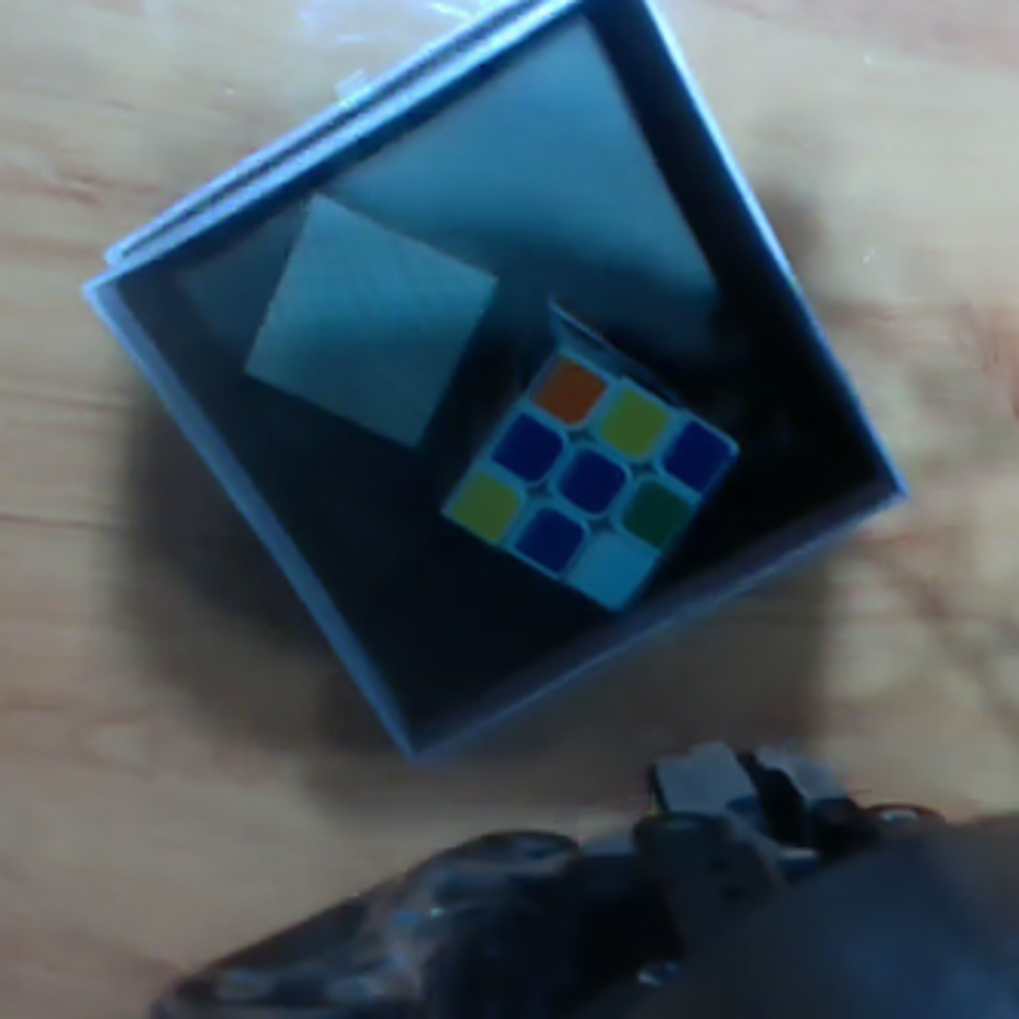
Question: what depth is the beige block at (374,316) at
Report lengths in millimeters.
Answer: 345 mm

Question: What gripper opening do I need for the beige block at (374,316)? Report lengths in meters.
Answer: 0.048 m

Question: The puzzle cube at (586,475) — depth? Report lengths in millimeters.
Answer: 351 mm

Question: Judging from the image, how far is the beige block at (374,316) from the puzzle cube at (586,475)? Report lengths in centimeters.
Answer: 6.7 cm

